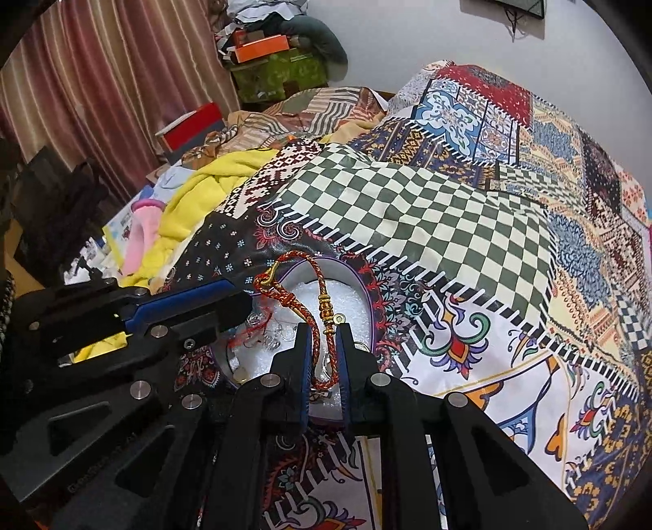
(1) Along the viewing direction, how far away is the spot at 357,372? [mm] No need to be exact.
Solution: 83 mm
(2) please estimate depth for the spot at 497,411
[mm] No need to be exact.
Solution: 106 mm
(3) From where this photo was taken, how far away is the spot at 230,255? [mm] No need to be exact.
Solution: 205 mm
(4) what depth is the spot at 339,212 at
[mm] No need to be exact.
Solution: 206 mm
(5) From the camera, how far is the spot at 207,157? [mm] No need to be exact.
Solution: 621 mm
(6) Where along the depth axis is the spot at 179,116, counting from the camera? [mm] No need to be exact.
Solution: 1198 mm
